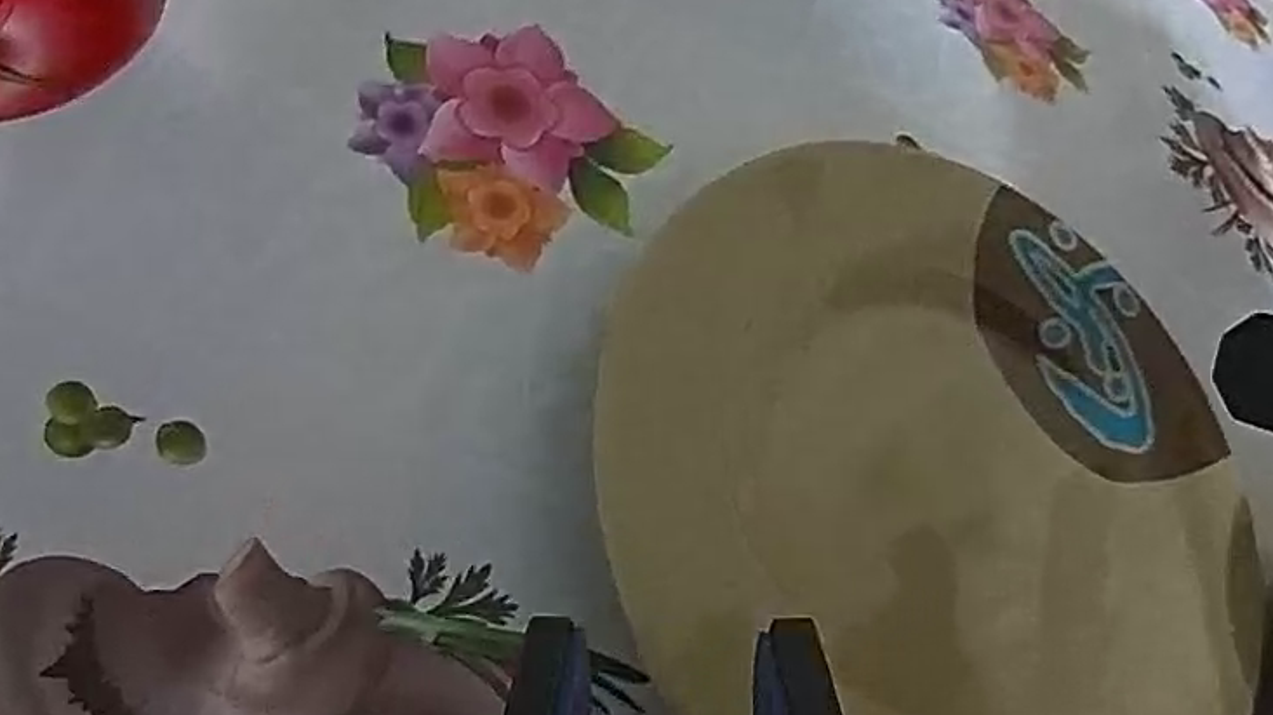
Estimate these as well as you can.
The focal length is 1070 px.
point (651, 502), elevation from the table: 0.017m
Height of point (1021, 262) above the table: 0.016m
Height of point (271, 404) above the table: 0.000m
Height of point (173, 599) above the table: 0.000m
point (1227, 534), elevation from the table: 0.020m
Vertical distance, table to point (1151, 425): 0.016m
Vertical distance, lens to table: 0.154m
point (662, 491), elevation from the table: 0.016m
